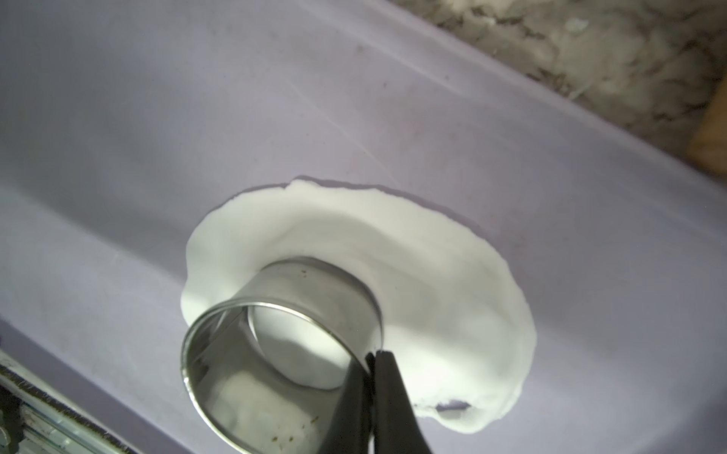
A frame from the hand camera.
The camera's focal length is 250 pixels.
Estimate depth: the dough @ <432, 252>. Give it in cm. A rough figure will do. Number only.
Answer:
10
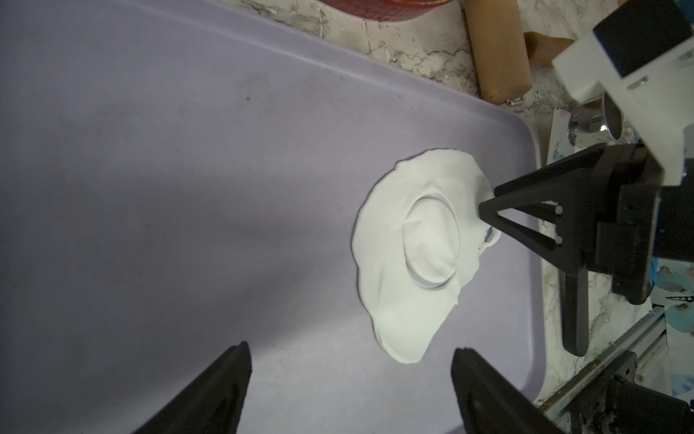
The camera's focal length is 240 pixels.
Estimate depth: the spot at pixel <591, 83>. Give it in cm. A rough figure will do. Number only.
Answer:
13
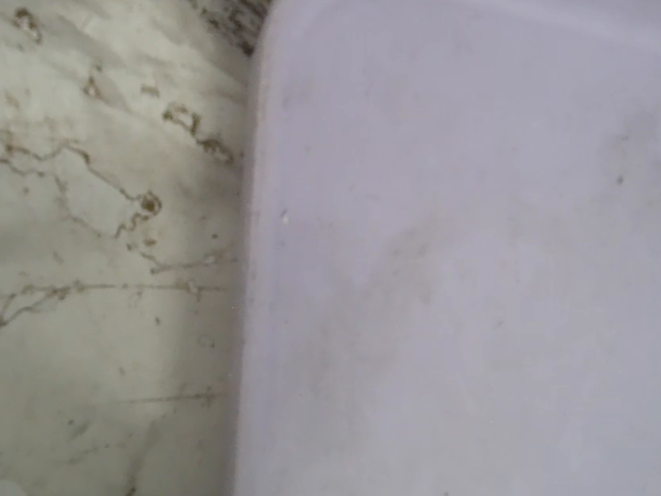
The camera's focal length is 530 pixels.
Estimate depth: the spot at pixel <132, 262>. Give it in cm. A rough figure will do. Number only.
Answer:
9
